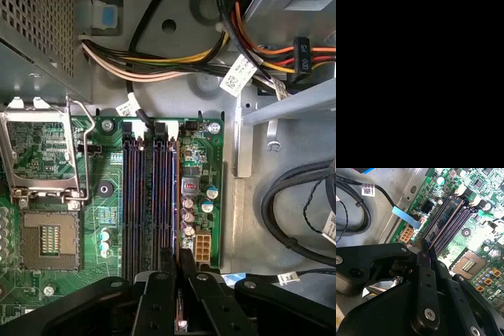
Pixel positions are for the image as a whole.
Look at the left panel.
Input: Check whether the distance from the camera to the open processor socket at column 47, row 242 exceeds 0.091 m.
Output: yep
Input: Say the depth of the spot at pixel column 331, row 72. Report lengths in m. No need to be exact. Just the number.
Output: 0.19
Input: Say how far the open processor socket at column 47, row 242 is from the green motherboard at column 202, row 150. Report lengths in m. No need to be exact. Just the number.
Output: 0.12
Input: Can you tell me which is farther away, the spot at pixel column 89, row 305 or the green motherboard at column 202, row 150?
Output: green motherboard at column 202, row 150
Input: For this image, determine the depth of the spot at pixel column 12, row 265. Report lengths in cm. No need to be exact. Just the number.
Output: 19
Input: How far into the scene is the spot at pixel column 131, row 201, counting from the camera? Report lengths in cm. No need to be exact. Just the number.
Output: 18
